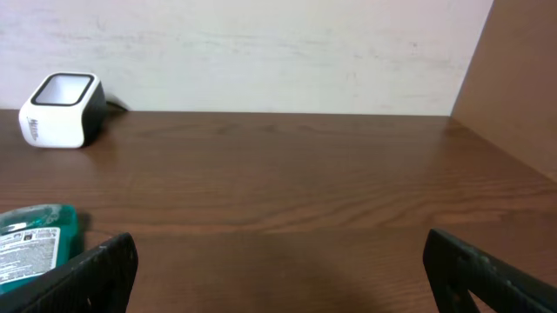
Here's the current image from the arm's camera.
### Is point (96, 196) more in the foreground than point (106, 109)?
Yes

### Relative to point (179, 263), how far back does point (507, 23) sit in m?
Approx. 0.234 m

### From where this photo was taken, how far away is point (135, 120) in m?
Approx. 0.527 m

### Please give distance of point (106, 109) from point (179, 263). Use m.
Approx. 0.376 m

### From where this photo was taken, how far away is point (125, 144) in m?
Approx. 0.452 m

